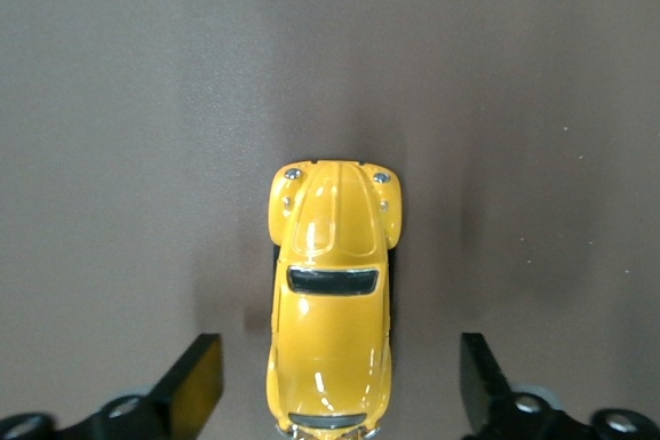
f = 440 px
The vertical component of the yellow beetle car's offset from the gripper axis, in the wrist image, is 27 millimeters up.
